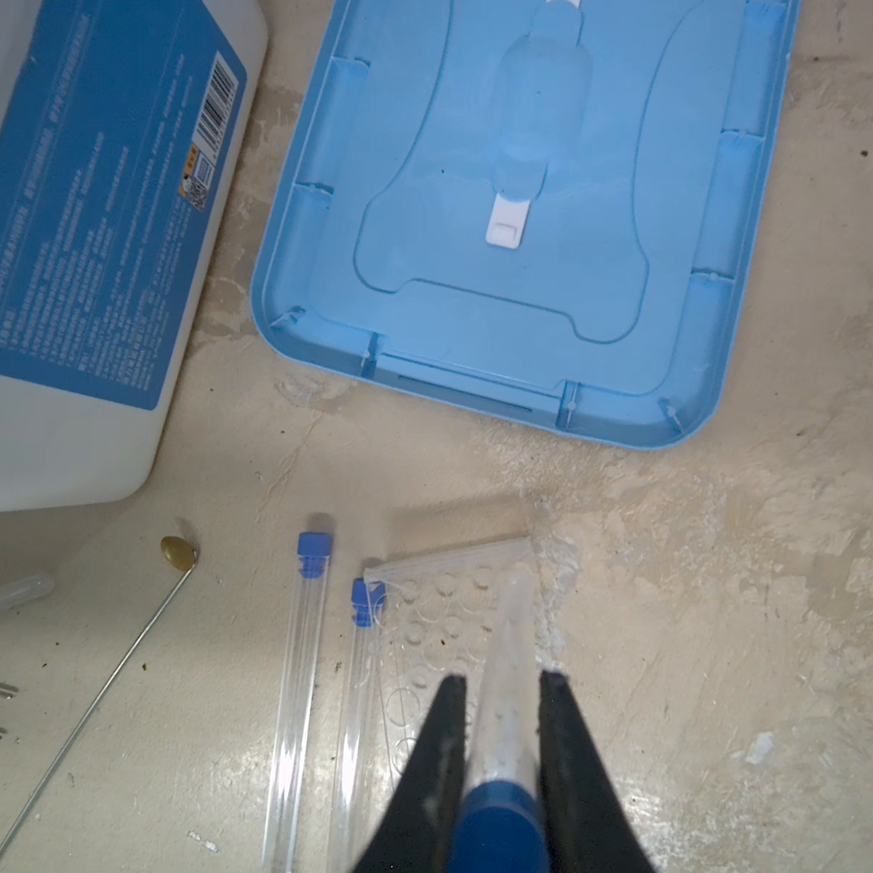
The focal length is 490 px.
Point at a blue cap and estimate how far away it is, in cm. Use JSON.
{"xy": [314, 543], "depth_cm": 24.5}
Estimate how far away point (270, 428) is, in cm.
26.5
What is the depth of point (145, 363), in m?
0.24
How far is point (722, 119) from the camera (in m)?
0.26
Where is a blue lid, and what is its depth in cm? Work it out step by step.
Position in the image: (508, 241)
Edges: (293, 138), (754, 232)
Size in the image = sqrt((754 - 293)**2 + (232 - 138)**2) = 470 px
Real size ~ 25.1 cm
Depth = focal length * real size / size in the image = 490 * 25.1 / 470 = 26.2 cm
